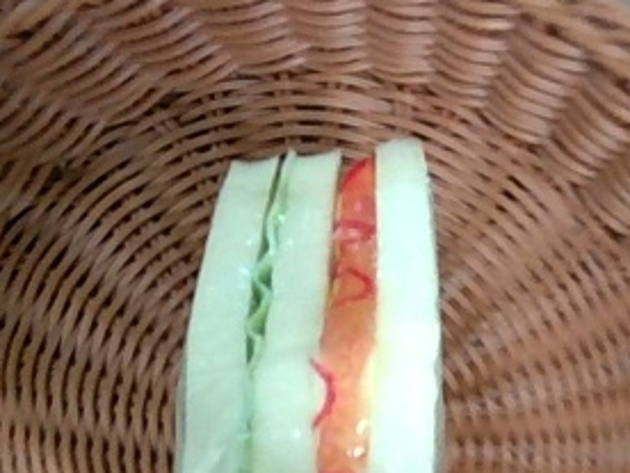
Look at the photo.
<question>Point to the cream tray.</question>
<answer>not found</answer>
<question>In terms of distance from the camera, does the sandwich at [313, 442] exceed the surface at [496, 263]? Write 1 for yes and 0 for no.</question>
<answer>0</answer>
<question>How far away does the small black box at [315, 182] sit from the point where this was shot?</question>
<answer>not visible</answer>
